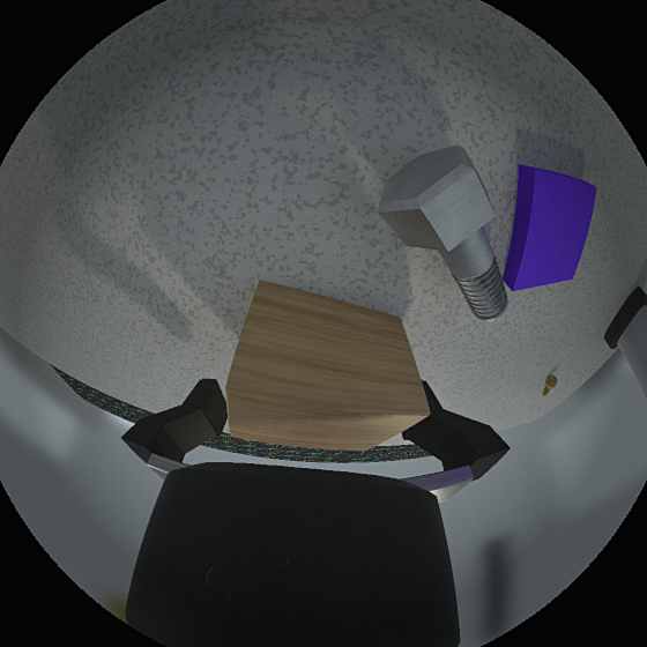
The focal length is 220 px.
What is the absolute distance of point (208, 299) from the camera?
0.264 ft

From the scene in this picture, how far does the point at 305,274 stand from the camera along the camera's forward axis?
74 mm

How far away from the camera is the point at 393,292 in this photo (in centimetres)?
8.0

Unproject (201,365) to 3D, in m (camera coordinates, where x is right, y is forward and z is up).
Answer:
(-0.069, 0.113, -0.024)

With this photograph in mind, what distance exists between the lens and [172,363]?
11.2 centimetres

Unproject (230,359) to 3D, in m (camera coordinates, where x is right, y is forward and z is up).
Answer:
(-0.048, 0.108, -0.019)

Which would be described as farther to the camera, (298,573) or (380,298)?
(380,298)

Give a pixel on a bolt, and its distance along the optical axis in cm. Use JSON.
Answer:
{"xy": [445, 217], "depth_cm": 3.6}

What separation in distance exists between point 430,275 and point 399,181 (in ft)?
0.131

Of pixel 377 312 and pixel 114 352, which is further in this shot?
pixel 114 352

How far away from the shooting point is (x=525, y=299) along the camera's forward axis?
0.081m

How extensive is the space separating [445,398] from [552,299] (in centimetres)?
10.6

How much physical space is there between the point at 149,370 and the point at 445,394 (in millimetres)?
214

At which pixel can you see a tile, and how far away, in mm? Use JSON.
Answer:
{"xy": [541, 230], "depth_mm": 48}

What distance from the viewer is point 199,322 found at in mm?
89

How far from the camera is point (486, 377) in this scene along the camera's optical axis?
0.433 ft

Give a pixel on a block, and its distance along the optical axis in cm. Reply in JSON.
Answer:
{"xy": [321, 373], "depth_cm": 5.6}

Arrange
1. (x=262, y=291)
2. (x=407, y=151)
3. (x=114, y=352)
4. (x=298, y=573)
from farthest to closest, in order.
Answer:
(x=114, y=352) > (x=262, y=291) > (x=407, y=151) > (x=298, y=573)

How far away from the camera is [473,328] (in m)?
0.095

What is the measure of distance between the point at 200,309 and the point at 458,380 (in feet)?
0.517
